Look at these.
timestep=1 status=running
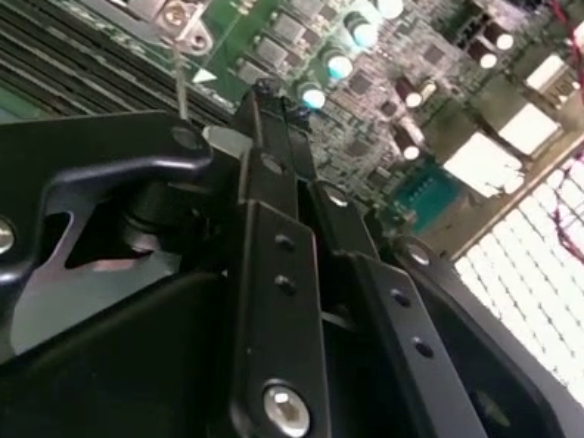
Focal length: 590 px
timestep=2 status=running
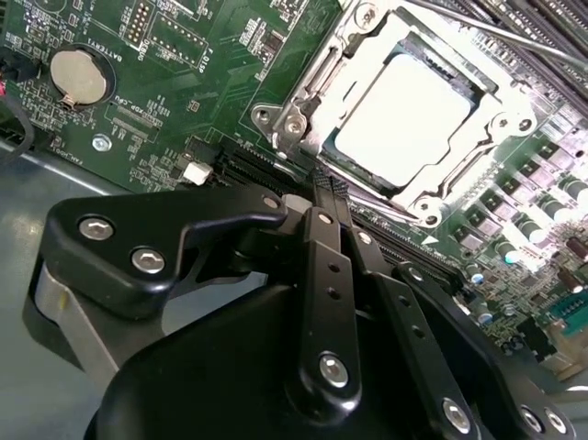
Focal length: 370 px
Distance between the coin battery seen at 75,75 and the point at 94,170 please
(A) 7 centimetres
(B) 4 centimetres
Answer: B
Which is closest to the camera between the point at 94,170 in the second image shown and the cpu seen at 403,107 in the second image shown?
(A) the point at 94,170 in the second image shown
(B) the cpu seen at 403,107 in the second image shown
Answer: B
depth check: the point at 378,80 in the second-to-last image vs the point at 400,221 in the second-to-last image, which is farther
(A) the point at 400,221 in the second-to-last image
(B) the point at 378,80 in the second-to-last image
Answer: A
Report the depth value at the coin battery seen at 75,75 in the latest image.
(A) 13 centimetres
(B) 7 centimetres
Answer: A
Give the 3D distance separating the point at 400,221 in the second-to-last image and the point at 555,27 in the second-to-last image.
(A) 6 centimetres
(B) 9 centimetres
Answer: B
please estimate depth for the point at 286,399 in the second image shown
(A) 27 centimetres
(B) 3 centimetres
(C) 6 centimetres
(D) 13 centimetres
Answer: C
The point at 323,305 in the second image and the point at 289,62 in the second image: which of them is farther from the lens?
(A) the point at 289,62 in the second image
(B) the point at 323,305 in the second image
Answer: A
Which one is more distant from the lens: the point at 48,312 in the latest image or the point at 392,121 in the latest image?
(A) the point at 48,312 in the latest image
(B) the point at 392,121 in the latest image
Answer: B
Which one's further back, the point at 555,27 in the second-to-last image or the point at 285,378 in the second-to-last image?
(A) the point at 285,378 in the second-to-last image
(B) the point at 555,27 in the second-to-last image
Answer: B
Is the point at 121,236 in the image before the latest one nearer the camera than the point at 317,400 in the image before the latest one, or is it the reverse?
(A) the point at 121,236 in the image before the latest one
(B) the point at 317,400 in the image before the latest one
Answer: B
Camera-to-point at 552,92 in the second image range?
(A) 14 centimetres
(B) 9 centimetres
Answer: A
